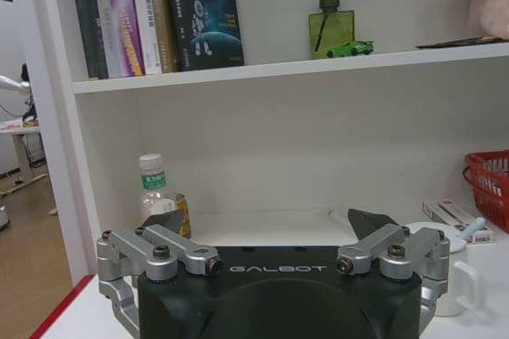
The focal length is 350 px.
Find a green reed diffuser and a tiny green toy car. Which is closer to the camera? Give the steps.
Green reed diffuser: at (331, 27), depth: about 70.3 cm
Tiny green toy car: at (355, 47), depth: about 52.8 cm
Depths: 52.8 < 70.3
Closer to the camera: tiny green toy car
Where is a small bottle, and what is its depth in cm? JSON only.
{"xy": [159, 201], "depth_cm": 62.0}
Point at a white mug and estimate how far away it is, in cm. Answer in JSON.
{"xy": [466, 286], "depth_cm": 44.0}
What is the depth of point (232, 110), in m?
0.80
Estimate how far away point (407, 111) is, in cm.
75.7
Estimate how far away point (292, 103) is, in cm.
78.0
